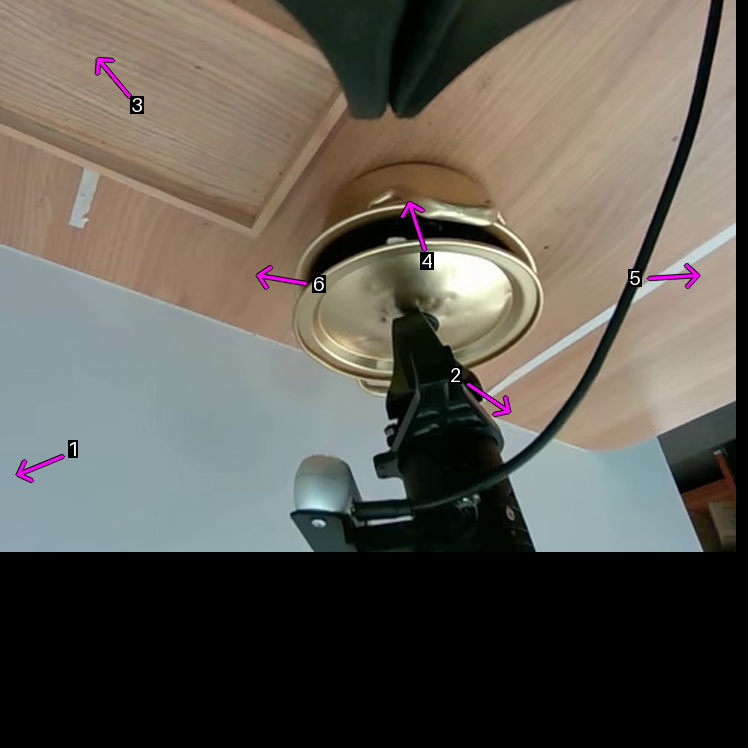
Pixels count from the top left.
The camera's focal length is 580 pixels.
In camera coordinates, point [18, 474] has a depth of thirty-nine centimetres.
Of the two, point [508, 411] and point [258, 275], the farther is point [508, 411].
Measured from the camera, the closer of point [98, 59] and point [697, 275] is point [98, 59].
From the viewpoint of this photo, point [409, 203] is thirty-four centimetres away.
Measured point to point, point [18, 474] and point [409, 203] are thirty-three centimetres apart.
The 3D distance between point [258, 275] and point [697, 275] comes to thirty-seven centimetres.
